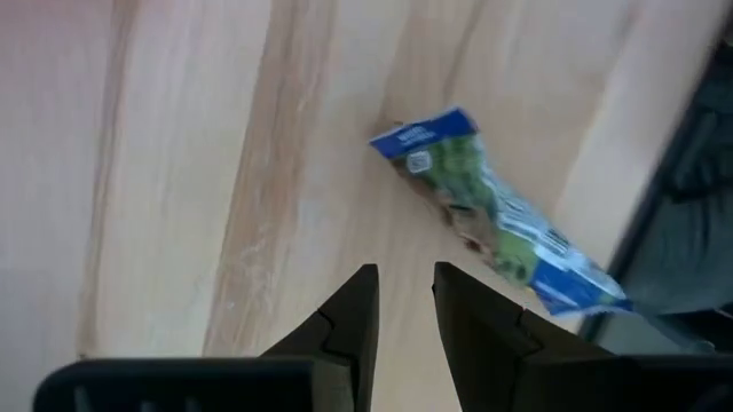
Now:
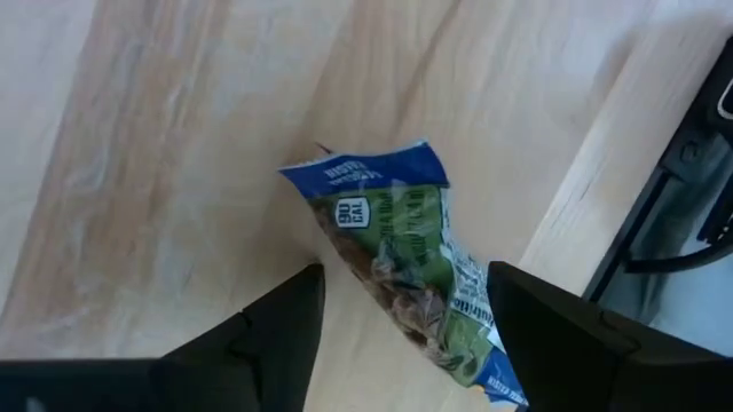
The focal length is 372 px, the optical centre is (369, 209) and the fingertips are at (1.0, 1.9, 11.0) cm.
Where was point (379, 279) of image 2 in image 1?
[442, 204]
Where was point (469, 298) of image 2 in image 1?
[515, 222]
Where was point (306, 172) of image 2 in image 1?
[386, 140]
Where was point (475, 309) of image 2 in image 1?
[522, 230]
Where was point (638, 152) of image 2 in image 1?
[663, 89]
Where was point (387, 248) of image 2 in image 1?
[445, 182]
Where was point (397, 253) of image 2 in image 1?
[453, 184]
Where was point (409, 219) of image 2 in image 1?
[457, 159]
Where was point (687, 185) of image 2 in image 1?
[721, 115]
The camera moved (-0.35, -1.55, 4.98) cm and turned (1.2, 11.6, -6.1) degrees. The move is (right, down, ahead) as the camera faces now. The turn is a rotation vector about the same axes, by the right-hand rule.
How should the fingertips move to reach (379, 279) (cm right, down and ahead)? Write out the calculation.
Same point in image 1: (442, 204)
Lens distortion: small
With the camera's turn undone = (442, 204) rotated by (-1.2, -11.6, 6.1) degrees = (366, 215)
Disparity in y = 215 - 279 = -64 px
Pixels from centre = 215 - 209 = 6 px
Depth = (focal length * move down - pixels from centre * move ahead) / disparity = (372 * (-1.55) - 6 * 4.98) / (-64) = (-576.6 - 29.88) / (-64) = -606.48 / (-64) = 9.5 cm
Right of the camera = (x - centre x) * depth / focal length = (379 - 369) * 9.5 / 372 = 0.3 cm
Down from the camera = (y - centre y) * depth / focal length = (279 - 209) * 9.5 / 372 = 1.8 cm
Offset = (right, down, depth) - fingertips = (0.3, 1.8, 9.5) - (1.0, 1.9, 11.0) = (-0.7, -0.1, -1.5) cm
Between the fingers? yes
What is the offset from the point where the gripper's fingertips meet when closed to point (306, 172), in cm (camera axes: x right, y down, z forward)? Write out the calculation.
Same point in image 1: (386, 140)
Lens distortion: small
With the camera's turn undone = (386, 140) rotated by (-1.2, -11.6, 6.1) degrees = (317, 146)
Disparity in y = 146 - 172 = -26 px
Pixels from centre = 146 - 209 = -63 px
Depth = (focal length * move down - pixels from centre * move ahead) / disparity = (372 * (-1.55) - (-63) * 4.98) / (-26) = (-576.6 - (-313.74)) / (-26) = -262.86 / (-26) = 10.1 cm
Right of the camera = (x - centre x) * depth / focal length = (306 - 369) * 10.1 / 372 = -1.7 cm
Down from the camera = (y - centre y) * depth / focal length = (172 - 209) * 10.1 / 372 = -1.0 cm
Offset = (right, down, depth) - fingertips = (-1.7, -1.0, 10.1) - (1.0, 1.9, 11.0) = (-2.7, -2.9, -0.9) cm
Between the fingers? no
